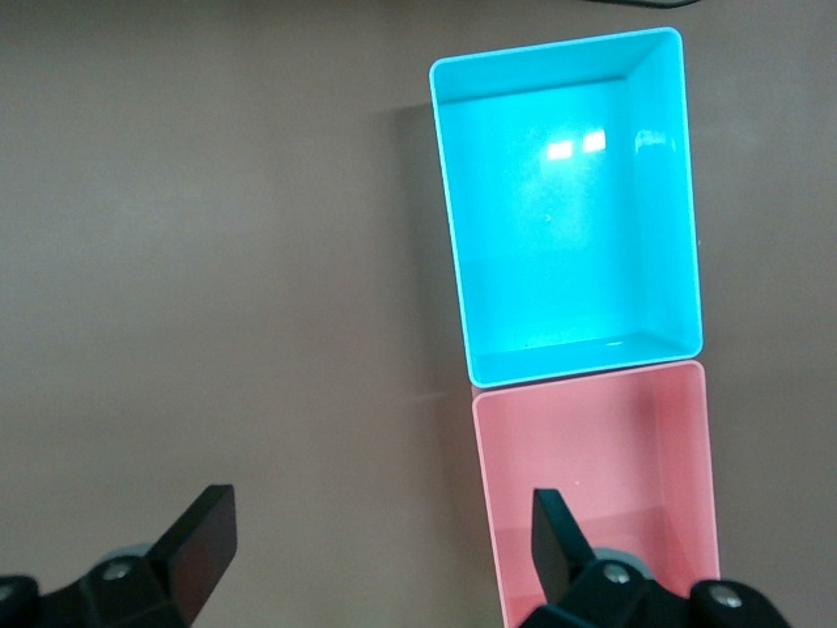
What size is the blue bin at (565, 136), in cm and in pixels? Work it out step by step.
Physical size ≈ 31.9 cm
Edge pixels: (553, 44), (596, 369)
Size in pixels = sqrt((596 - 553)^2 + (369 - 44)^2) = 328 px
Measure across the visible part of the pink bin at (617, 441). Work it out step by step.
Physical size ≈ 25.4 cm
Edge pixels: (488, 511), (711, 477)
Size in pixels = sqrt((711 - 488)^2 + (511 - 477)^2) = 226 px
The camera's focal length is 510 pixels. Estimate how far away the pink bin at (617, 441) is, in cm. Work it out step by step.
Distance = focal length * physical size / size in pixels = 510 * 25.4 / 226 = 57.3 cm
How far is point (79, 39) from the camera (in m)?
0.556
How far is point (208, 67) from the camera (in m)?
0.561
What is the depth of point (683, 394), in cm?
54.7
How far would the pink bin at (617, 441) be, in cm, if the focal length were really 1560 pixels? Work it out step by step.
Distance = focal length * physical size / size in pixels = 1560 * 25.4 / 226 = 175.3 cm
